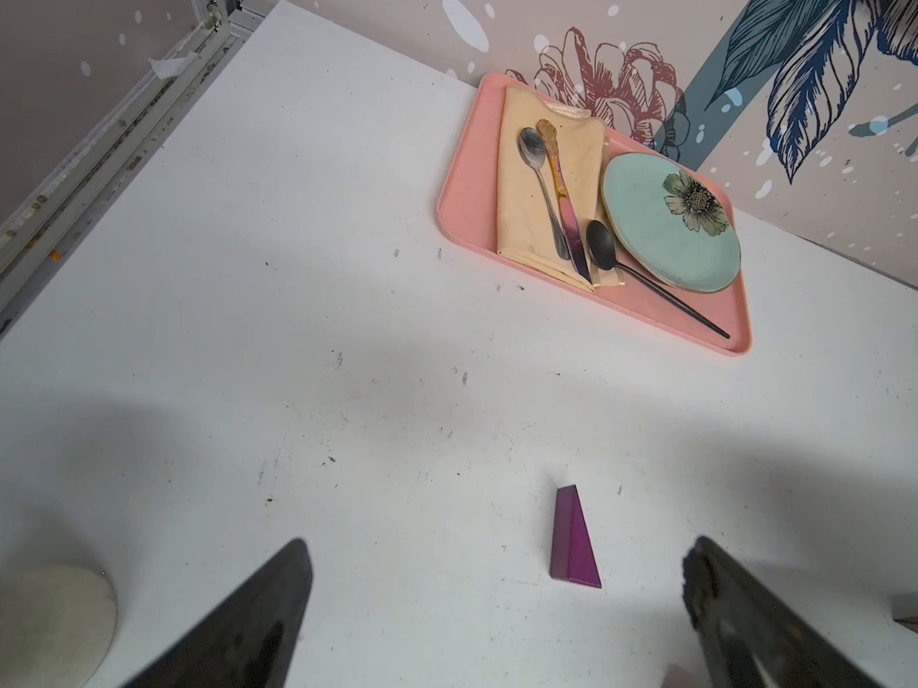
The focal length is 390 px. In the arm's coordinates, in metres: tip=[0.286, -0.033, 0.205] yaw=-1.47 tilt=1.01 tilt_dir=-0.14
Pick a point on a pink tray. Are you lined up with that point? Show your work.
Pink tray: pixel (466, 203)
Going straight down, the gripper lands at: (395, 561)
Offset right in the picture ≈ 0.034 m
Offset up in the picture ≈ 0.300 m
Picture right, in the arm's axes = (cos(yaw), sin(yaw)) = (cos(-1.47), sin(-1.47)) = (0.101, -0.995)
Picture up, in the arm's axes = (-sin(yaw), cos(yaw)) = (0.995, 0.101)
Move = offset right × picture right + offset up × picture up = 0.034 × (0.101, -0.995) + 0.300 × (0.995, 0.101) = (0.302, -0.004) m
Target = tip + move = (0.286, -0.033) + (0.302, -0.004) = (0.588, -0.037) m
Length of the move = √(0.302² + (-0.004)²) = 0.302 m
Lined up (within 0.02 m)? 0.302 ≥ 0.02, so no
